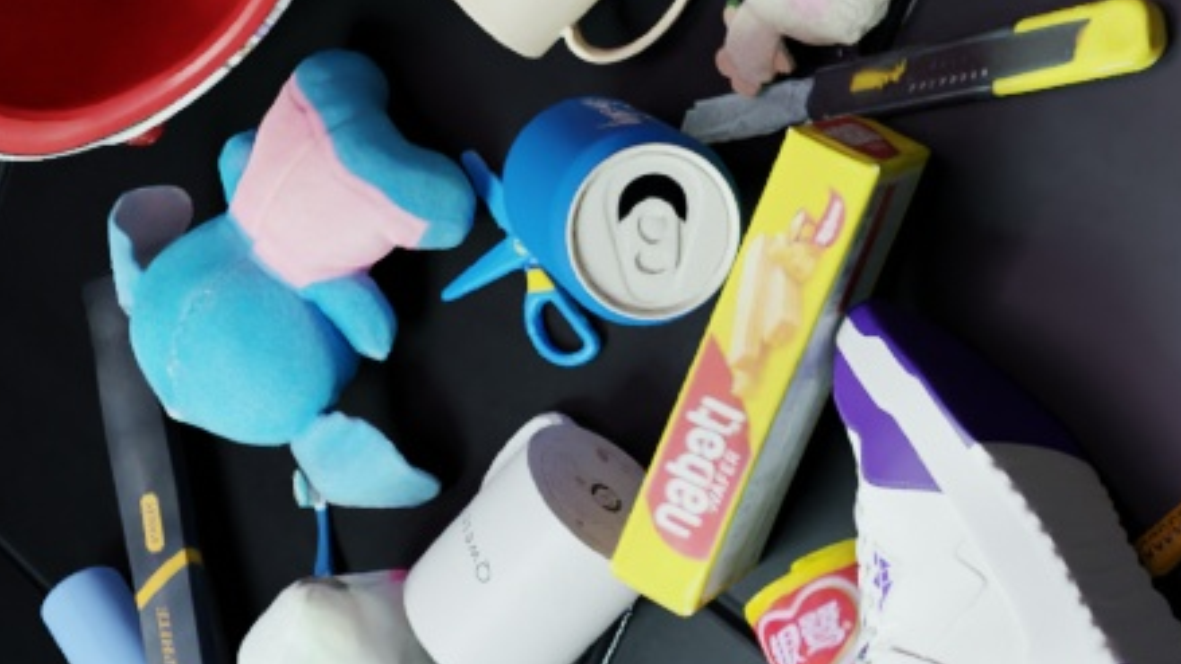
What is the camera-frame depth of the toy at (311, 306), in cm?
118.7
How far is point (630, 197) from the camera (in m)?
0.985
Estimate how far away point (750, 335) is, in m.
0.984
